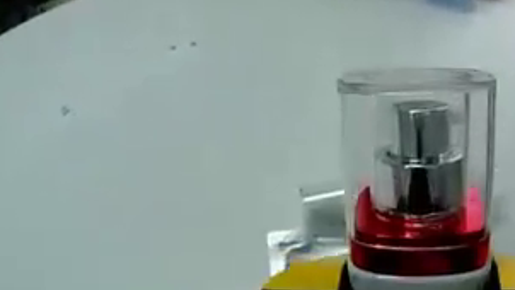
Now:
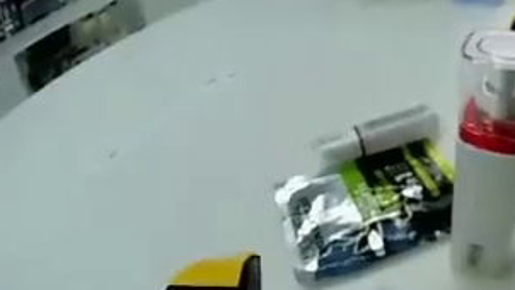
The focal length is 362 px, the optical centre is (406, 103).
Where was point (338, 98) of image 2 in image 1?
[297, 84]
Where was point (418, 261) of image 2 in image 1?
hidden
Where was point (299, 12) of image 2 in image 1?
out of view
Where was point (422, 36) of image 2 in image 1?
[388, 33]
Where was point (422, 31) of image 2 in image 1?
[389, 28]
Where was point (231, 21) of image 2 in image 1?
out of view
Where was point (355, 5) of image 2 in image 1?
out of view
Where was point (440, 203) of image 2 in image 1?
hidden
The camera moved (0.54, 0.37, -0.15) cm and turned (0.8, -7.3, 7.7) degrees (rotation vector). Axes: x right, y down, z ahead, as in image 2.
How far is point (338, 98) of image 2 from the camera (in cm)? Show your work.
Match in image 1: (297, 84)
Lens distortion: small
With the camera's turn undone = (297, 84) rotated by (-0.8, 7.3, -7.7) degrees = (344, 101)
Disparity in x = 344 - 338 = 6 px, too small to triangulate
Depth ≈ 44.4 cm
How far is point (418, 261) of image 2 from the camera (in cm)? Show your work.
Match in image 1: hidden, so can't triangulate
Depth ≈ 24.7 cm
